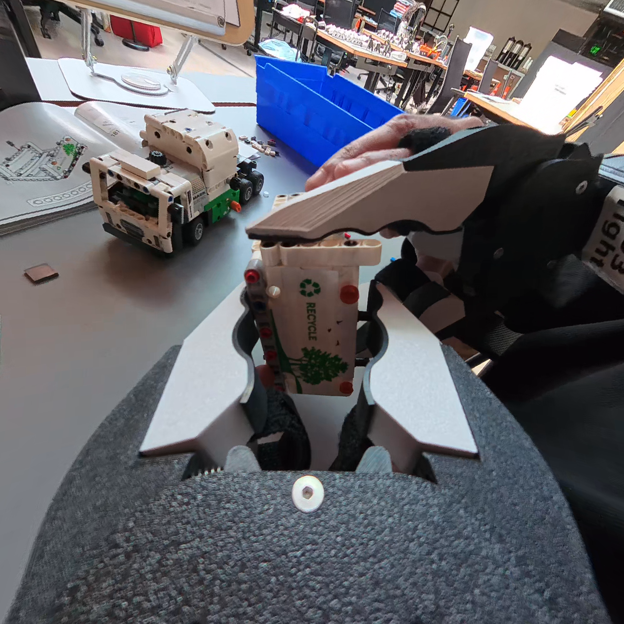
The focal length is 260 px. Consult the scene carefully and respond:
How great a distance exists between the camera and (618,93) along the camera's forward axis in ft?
9.98

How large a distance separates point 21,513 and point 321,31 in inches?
141.19

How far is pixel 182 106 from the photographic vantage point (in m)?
0.49

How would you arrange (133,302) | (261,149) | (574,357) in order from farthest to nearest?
1. (261,149)
2. (574,357)
3. (133,302)

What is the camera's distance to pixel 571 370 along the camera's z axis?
24.7 centimetres

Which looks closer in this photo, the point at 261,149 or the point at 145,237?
the point at 145,237

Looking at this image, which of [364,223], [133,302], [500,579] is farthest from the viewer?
[133,302]

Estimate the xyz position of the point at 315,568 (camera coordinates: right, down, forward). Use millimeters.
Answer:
(1, 40, 41)

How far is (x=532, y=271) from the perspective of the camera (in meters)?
0.14

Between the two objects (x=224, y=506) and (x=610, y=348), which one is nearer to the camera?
(x=224, y=506)

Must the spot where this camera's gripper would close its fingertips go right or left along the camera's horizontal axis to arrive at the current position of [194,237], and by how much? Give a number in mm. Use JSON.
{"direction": "left", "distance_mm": 123}

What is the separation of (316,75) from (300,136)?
0.22 metres

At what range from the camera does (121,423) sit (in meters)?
0.07

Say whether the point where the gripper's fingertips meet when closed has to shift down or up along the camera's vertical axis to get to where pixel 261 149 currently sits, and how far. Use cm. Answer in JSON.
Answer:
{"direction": "up", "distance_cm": 27.7}

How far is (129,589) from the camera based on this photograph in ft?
0.13

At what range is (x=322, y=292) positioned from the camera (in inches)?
4.40

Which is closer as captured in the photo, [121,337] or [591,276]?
[121,337]

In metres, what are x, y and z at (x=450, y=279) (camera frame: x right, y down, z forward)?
(0.083, -0.019, 0.157)

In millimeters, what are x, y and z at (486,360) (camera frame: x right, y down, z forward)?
(229, 64, 344)

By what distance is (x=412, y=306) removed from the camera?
5.96 inches

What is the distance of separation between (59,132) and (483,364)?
59.3cm

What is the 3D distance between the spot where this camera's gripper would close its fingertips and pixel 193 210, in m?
0.17

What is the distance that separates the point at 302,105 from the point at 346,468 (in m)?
0.54

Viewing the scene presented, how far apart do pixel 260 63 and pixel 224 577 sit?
0.66 metres

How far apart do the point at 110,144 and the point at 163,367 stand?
1.267ft

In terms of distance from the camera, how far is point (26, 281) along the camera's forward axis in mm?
212

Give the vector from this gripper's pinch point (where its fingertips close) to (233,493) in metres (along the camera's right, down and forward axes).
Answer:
(-0.015, 0.049, -0.103)
